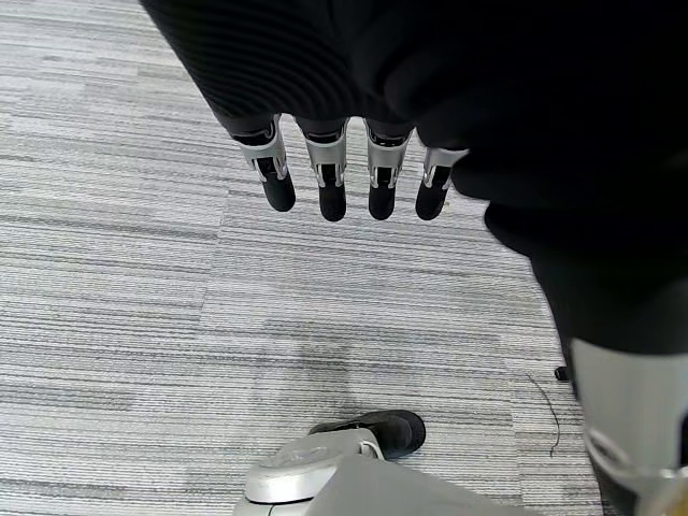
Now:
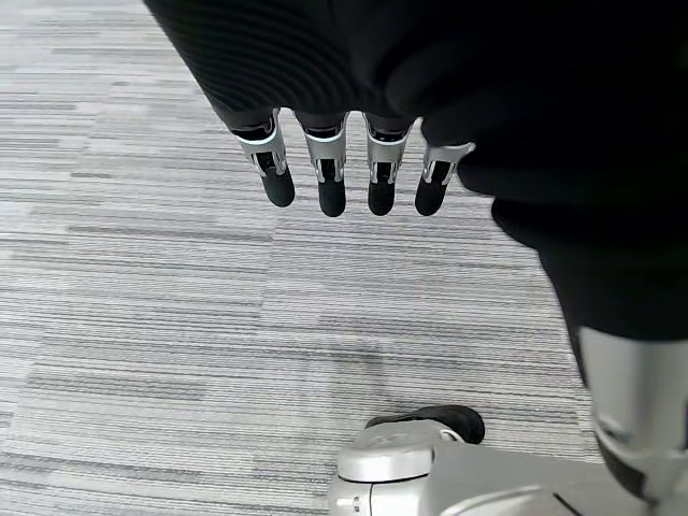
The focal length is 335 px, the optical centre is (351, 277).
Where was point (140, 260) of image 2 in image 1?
[64, 255]
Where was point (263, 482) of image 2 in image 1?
[196, 496]
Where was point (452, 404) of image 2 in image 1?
[395, 409]
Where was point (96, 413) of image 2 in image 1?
[7, 424]
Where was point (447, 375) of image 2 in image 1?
[392, 380]
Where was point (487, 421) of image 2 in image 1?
[429, 425]
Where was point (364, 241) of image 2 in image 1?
[316, 243]
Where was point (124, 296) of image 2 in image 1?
[43, 294]
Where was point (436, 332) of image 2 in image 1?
[384, 337]
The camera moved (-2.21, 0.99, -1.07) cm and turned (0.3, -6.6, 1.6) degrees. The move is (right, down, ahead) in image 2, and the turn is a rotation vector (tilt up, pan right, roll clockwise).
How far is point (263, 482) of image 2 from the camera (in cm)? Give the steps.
Match in image 1: (196, 496)
Lens distortion: small
Without the rotation = (196, 496) rotated by (-0.3, 6.6, -1.6) degrees = (246, 492)
Parallax in x = 246 − 263 = -17 px
Pixels from centre = 246 − 351 = -105 px
Depth = (focal length × move right − pixels from centre × move ahead) ÷ parallax = (335 × (-2.21) − (-105) × (-1.07)) ÷ (-17) = (-740.35 − 112.35) ÷ (-17) = -852.7 ÷ (-17) = 50.2 cm
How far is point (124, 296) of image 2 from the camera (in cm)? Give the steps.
Match in image 1: (43, 294)
Lens distortion: small
Without the rotation = (43, 294) rotated by (-0.3, 6.6, -1.6) degrees = (108, 301)
Parallax in x = 108 − 124 = -16 px
Pixels from centre = 108 − 351 = -243 px
Depth = (focal length × move right − pixels from centre × move ahead) ÷ parallax = (335 × (-2.21) − (-243) × (-1.07)) ÷ (-16) = (-740.35 − 260.01) ÷ (-16) = -1000.36 ÷ (-16) = 62.5 cm
